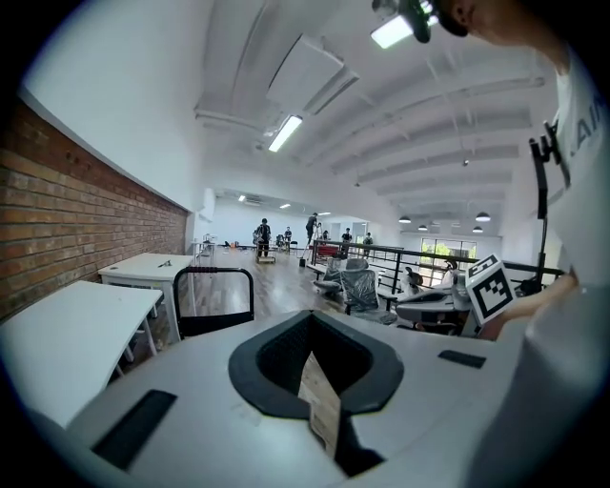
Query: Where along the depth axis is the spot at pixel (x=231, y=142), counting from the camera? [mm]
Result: Measured from the camera, the spot at pixel (x=231, y=142) is 2982 millimetres away.
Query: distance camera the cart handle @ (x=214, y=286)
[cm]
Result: From the lens, the cart handle @ (x=214, y=286) is about 236.9 centimetres away.
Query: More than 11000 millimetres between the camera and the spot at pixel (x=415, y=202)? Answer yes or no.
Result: no
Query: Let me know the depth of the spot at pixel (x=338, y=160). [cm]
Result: The spot at pixel (x=338, y=160) lies at roughly 423.9 centimetres from the camera.
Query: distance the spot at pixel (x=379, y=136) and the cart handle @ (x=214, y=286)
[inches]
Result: The distance of the spot at pixel (x=379, y=136) from the cart handle @ (x=214, y=286) is about 190.5 inches.
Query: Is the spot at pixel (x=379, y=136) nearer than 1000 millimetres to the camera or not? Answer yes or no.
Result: no
